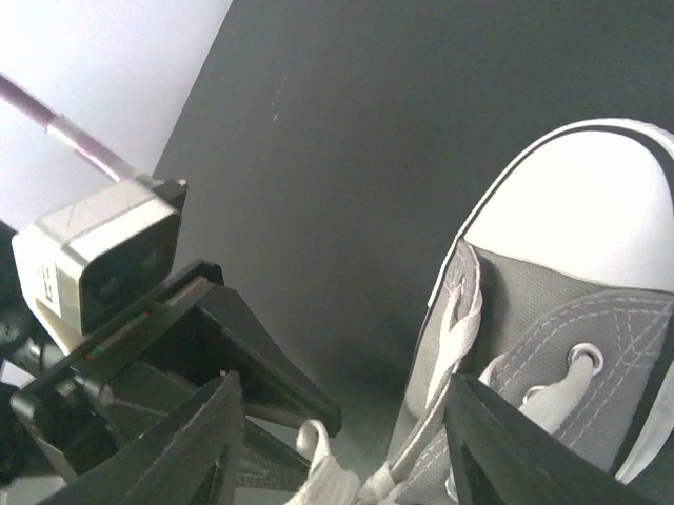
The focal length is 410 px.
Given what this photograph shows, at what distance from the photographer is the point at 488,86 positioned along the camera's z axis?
0.711 ft

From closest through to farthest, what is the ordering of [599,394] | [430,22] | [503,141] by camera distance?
[599,394] → [503,141] → [430,22]

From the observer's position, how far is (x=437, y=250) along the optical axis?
210 millimetres

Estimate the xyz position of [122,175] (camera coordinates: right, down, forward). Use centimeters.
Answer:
(-7.6, -2.8, 14.8)

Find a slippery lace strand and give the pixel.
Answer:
(326,468)

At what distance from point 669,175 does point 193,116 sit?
0.539 meters

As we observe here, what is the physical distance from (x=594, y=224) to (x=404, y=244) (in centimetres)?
11.5

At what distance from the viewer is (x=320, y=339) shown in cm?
25.2

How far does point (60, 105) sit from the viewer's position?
562mm

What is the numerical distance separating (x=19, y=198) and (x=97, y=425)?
0.565 metres

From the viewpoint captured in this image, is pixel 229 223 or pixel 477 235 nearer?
pixel 477 235

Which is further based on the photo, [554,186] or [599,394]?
[554,186]

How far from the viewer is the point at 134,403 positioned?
143mm

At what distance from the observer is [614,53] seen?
0.175 metres

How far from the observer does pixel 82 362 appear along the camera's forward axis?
15.1 cm

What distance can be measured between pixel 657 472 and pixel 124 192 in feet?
0.644

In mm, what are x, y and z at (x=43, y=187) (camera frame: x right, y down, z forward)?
(-417, -95, 588)

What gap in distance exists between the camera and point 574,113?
18.0cm
